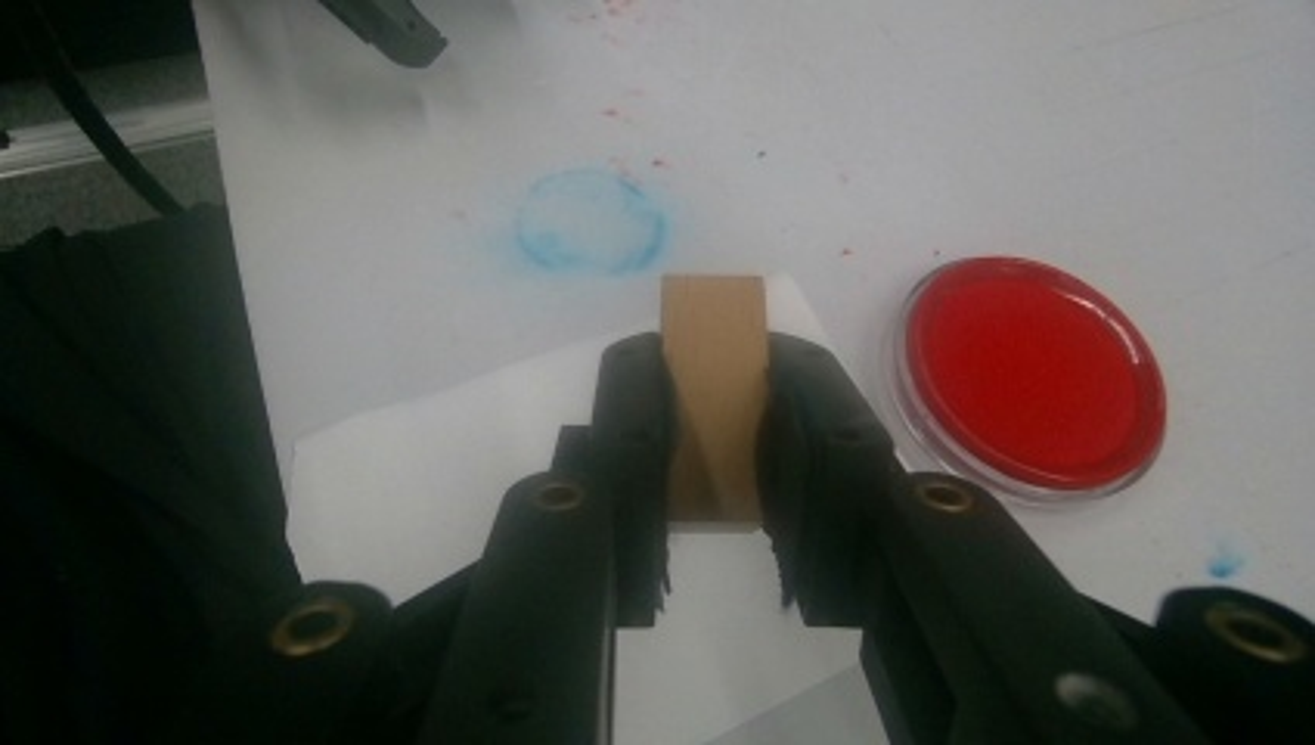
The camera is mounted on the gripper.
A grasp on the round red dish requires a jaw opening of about 3 in.
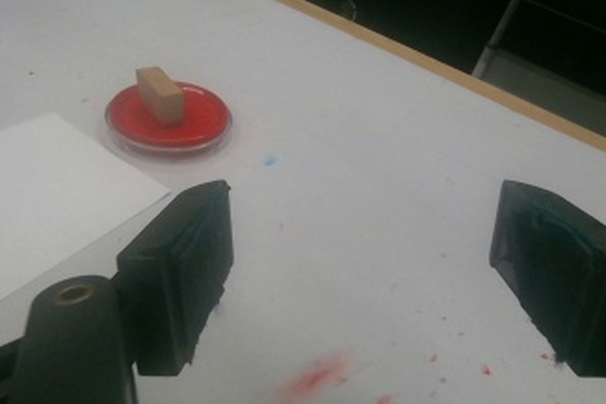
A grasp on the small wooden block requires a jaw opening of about 1 in.
